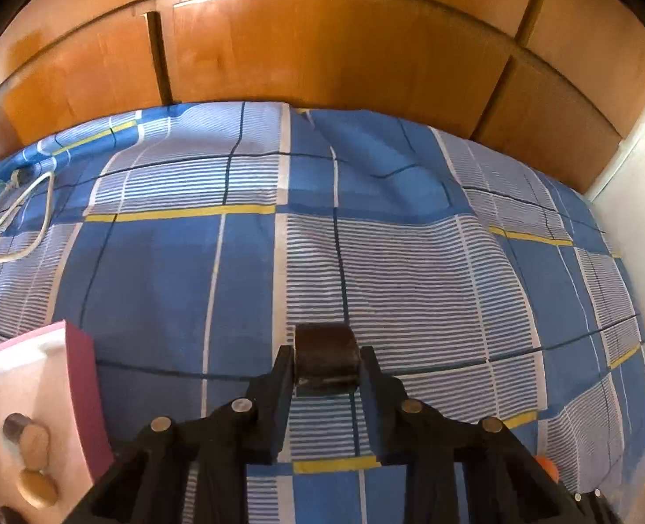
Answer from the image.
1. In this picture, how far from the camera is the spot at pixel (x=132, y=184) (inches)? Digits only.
6.9
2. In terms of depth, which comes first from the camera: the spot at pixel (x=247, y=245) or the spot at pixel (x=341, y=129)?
spot at pixel (x=247, y=245)
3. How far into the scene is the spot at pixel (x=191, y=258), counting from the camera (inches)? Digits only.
6.1
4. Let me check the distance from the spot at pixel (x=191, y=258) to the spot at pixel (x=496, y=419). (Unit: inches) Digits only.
6.9
